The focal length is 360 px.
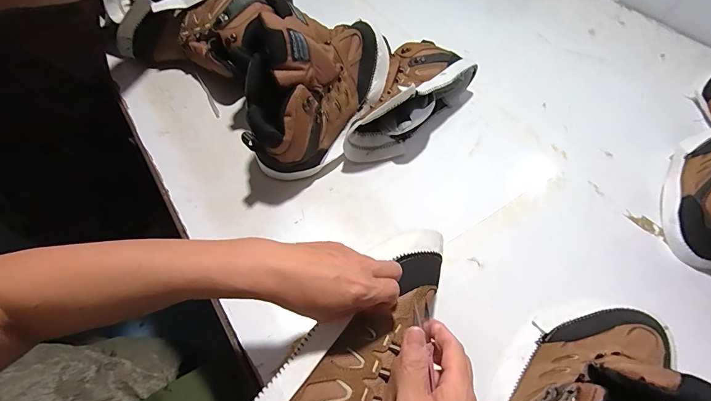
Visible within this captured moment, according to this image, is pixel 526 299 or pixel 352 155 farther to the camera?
pixel 352 155

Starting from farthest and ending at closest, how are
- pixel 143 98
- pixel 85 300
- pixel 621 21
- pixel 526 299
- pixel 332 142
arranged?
pixel 621 21 > pixel 143 98 > pixel 332 142 > pixel 526 299 > pixel 85 300

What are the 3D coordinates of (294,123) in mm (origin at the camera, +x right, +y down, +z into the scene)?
(-75, -95, 450)

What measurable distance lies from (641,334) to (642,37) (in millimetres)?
830

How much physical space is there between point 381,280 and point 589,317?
280mm

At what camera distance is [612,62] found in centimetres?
79.9

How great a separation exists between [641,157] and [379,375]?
1.960 ft

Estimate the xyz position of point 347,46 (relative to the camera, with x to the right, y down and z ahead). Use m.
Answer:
(-0.013, -0.231, 0.546)

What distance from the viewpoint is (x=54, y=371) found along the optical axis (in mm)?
627

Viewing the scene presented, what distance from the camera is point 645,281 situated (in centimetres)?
48.1

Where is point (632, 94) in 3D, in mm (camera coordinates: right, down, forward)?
(557, -214, 736)

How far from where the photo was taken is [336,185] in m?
0.54

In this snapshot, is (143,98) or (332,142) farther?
(143,98)

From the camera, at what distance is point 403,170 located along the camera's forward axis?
1.852ft

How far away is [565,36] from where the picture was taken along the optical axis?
0.85 m

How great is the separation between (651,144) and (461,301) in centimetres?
49.0

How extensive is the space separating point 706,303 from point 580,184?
21.3cm

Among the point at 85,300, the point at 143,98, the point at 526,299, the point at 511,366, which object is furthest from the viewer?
the point at 143,98

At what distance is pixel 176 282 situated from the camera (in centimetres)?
27.1

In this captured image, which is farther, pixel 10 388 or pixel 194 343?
pixel 194 343

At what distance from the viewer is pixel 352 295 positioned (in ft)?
0.96

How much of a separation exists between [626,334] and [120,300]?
478mm

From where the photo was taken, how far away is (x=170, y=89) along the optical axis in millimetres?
629
